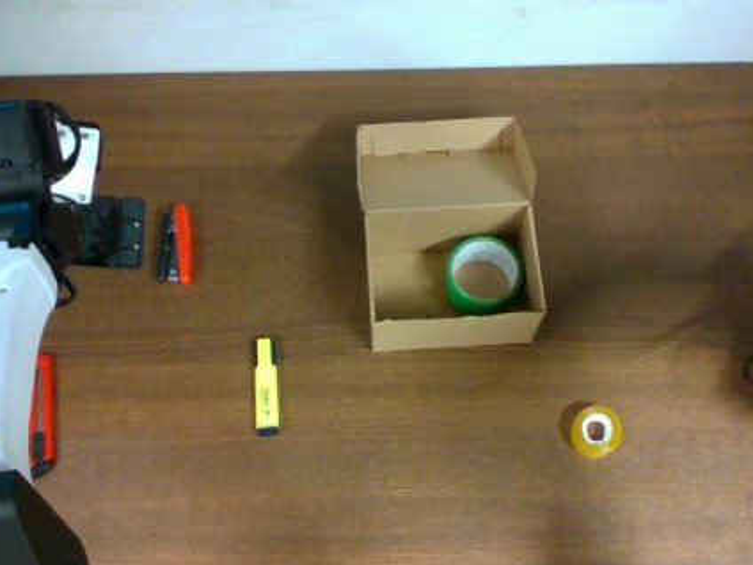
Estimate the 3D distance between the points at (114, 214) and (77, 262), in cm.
5.5
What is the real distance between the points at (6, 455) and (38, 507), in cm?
3.3
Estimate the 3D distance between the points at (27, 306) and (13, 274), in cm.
2.2
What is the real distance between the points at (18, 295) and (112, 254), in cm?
23.1
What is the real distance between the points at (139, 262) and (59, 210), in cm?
18.6
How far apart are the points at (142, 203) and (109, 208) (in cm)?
3.9
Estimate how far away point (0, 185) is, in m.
0.61
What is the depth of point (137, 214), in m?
0.77
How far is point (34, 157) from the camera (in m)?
0.62
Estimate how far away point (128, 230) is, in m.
0.77
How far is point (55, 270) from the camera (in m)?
0.58
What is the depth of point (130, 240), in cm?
76.7
